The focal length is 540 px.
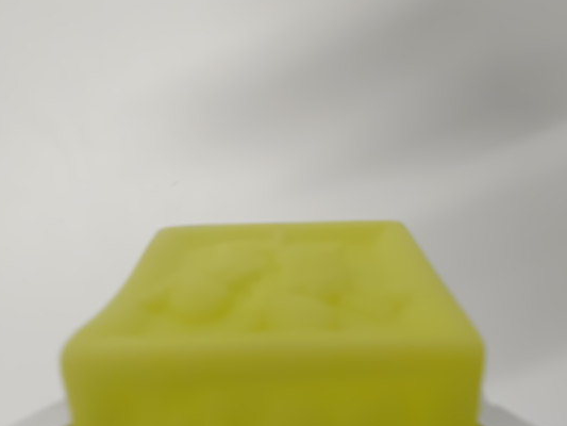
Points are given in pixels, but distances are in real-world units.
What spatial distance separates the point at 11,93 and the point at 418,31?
0.219 metres

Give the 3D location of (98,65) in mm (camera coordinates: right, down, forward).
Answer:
(-98, -78, 290)

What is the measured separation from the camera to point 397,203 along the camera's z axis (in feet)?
1.006

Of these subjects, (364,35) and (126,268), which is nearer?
(364,35)

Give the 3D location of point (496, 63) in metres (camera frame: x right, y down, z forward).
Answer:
(0.111, -0.078, 0.285)

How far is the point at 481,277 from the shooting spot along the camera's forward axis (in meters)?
0.316

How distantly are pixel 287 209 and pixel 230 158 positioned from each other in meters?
0.043

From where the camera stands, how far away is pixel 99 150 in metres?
0.302

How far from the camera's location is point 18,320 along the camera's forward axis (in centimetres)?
32.9

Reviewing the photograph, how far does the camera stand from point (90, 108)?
29.6 cm

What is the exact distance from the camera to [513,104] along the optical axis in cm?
29.1

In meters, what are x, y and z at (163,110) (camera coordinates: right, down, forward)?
(-0.065, -0.056, 0.295)

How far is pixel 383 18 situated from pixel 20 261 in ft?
0.807

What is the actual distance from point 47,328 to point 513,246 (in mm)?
282

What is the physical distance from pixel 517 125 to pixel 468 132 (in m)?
0.026

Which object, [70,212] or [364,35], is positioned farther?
[70,212]

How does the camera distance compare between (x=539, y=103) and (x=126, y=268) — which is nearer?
(x=539, y=103)

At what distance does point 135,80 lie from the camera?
0.292 meters

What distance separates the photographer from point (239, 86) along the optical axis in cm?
29.1

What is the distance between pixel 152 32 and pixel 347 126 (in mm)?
114

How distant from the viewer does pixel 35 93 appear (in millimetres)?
294
